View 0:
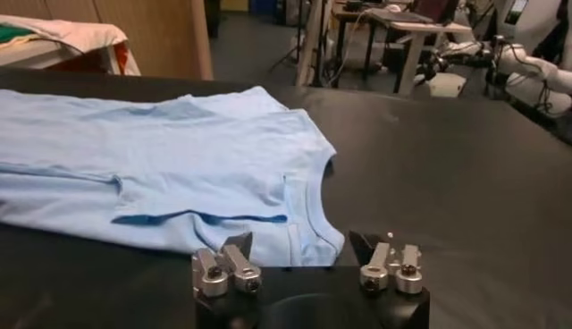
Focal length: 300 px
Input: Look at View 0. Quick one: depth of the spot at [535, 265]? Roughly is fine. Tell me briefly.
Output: Its depth is about 26 centimeters.
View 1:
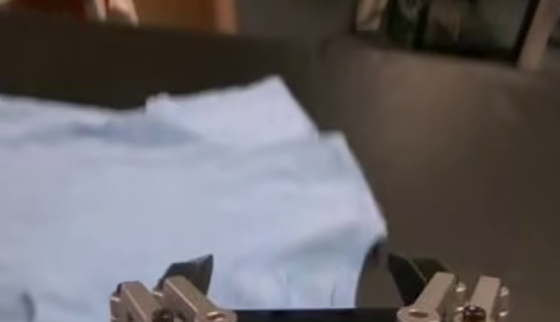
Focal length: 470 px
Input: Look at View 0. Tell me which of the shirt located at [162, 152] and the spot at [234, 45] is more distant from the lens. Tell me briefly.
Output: The spot at [234, 45], by depth.
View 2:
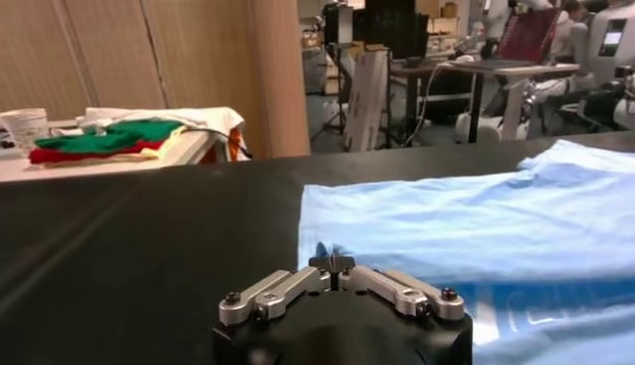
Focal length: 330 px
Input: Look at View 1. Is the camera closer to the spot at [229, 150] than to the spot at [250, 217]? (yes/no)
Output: No.
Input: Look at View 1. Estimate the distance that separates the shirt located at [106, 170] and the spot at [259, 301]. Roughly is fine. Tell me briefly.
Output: Close to 24 centimeters.
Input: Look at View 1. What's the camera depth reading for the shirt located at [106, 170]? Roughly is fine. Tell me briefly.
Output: Looks like 50 centimeters.
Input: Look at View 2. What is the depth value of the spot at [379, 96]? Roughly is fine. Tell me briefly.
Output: Maybe 235 centimeters.
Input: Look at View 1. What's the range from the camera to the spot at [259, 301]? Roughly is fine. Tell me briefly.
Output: Its depth is about 37 centimeters.
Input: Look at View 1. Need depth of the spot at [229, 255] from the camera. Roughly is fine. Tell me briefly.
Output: The spot at [229, 255] sits about 40 centimeters away.
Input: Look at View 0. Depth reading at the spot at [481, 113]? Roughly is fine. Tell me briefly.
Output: Maybe 52 centimeters.
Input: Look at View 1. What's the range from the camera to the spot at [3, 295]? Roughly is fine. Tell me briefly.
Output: Roughly 36 centimeters from the viewpoint.
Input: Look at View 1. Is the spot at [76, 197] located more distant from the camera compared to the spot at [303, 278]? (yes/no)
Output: Yes.
